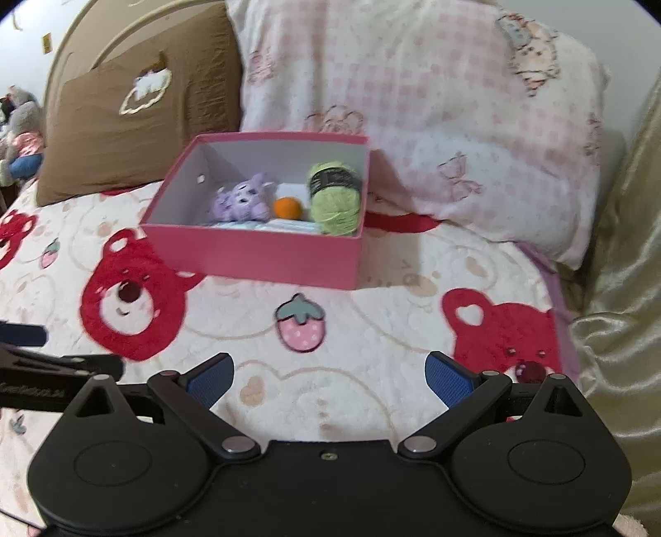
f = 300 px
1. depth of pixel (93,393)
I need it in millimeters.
Around 68 mm.
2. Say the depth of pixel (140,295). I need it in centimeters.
I'd estimate 39.4 cm.
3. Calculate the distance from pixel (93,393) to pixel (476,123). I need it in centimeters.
About 48.4 cm apart.
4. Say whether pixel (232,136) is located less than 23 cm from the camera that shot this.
nope
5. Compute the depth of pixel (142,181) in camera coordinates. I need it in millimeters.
It's about 522 mm away.
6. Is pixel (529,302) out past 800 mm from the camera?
nope
